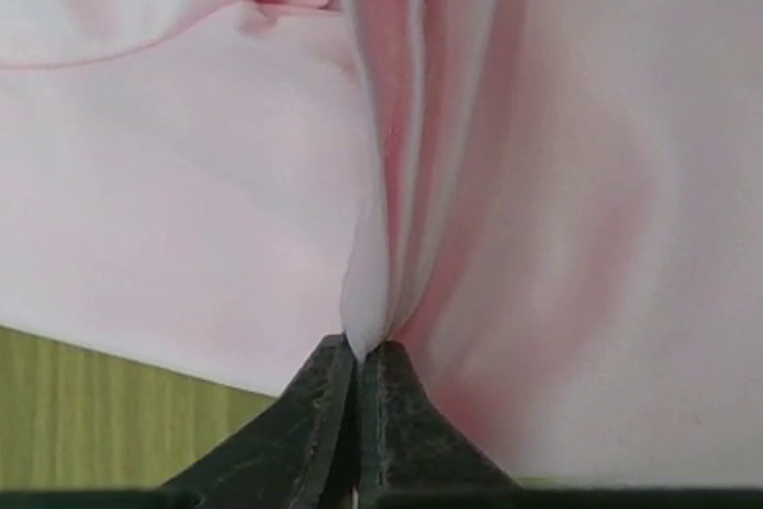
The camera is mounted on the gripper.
To grasp the pink cloth at pixel x=652, y=145, the jaws have to slide right.
Along where the gripper points, the separation between its tips and the pink cloth at pixel x=652, y=145 is 4.4 centimetres.
